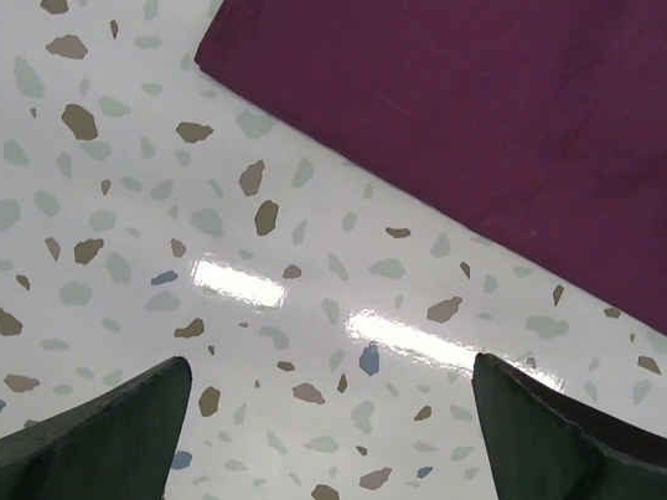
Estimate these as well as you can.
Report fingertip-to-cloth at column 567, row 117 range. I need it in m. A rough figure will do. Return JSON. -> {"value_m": 0.20}
